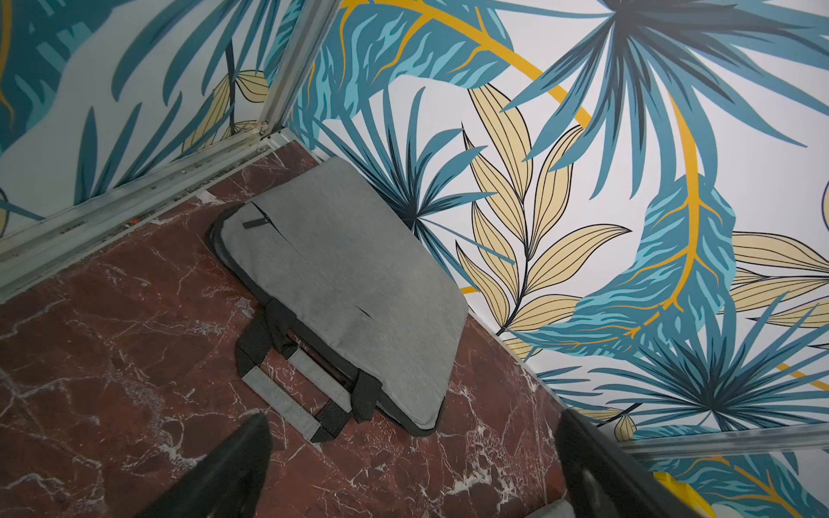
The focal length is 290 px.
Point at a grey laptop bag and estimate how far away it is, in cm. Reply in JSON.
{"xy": [361, 315], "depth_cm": 42.5}
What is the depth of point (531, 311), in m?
0.67
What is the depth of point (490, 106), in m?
0.46
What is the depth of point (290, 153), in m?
0.53
